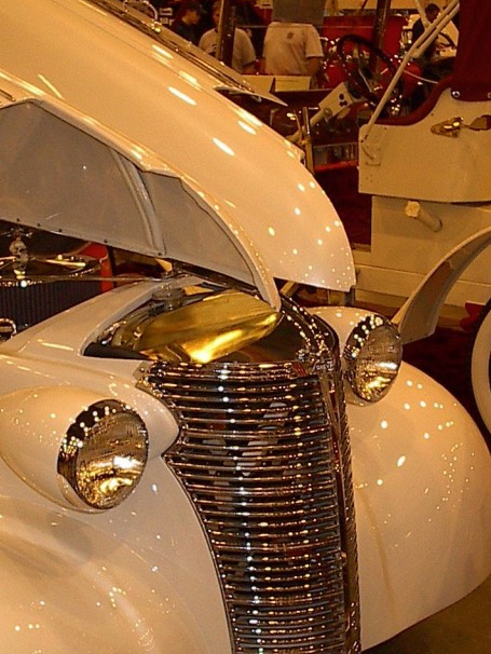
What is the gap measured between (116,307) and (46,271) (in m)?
0.36

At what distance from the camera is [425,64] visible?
20.3ft

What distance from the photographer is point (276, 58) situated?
7.94m

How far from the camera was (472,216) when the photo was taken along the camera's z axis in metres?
5.13

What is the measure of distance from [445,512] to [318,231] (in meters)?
0.82

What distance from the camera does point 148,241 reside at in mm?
2691

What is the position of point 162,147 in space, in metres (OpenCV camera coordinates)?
(-0.21, -0.45, 2.73)

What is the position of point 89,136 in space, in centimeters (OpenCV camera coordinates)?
(-37, -44, 254)

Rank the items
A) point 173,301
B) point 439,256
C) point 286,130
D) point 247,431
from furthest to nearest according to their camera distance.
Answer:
point 286,130, point 439,256, point 173,301, point 247,431

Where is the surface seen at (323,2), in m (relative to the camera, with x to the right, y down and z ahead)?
(0.46, -1.93, 6.67)

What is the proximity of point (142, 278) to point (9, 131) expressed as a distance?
509 millimetres

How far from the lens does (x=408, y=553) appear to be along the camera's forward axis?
8.92ft

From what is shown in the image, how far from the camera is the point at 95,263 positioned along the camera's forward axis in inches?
117

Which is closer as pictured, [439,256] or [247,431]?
[247,431]

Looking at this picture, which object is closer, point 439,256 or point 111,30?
point 111,30

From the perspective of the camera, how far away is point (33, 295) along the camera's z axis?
276 cm

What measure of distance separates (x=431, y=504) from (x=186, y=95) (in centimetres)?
122

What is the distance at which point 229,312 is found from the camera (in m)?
2.63

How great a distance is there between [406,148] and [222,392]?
10.9 feet

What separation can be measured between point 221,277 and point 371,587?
2.86 feet

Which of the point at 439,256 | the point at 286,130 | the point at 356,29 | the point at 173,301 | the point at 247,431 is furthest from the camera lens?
the point at 356,29

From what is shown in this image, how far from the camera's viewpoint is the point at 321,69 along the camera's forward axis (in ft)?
27.5

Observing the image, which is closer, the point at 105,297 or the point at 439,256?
the point at 105,297
